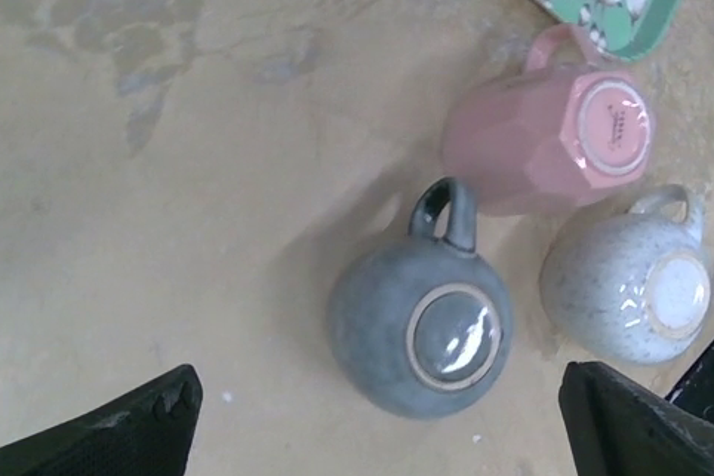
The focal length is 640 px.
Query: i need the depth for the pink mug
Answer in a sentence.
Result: Relative to the camera, the pink mug sits at a depth of 31.3 centimeters.
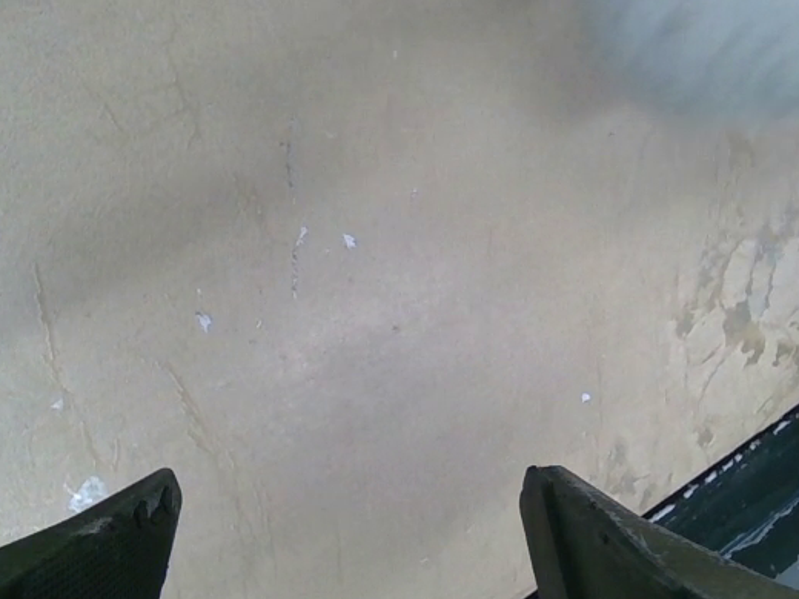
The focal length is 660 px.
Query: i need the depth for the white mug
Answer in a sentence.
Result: Relative to the camera, the white mug sits at a depth of 15.8 centimeters.
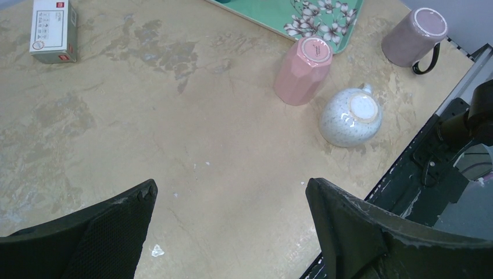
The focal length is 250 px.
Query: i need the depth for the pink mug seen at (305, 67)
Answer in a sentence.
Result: Relative to the camera, the pink mug seen at (305, 67) sits at a depth of 38.5 centimeters.
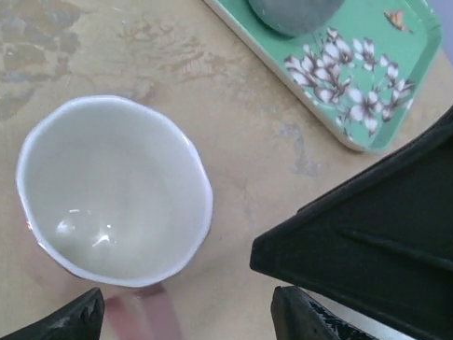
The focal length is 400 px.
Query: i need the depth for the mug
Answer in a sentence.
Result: Relative to the camera, the mug sits at a depth of 19.1 centimeters.
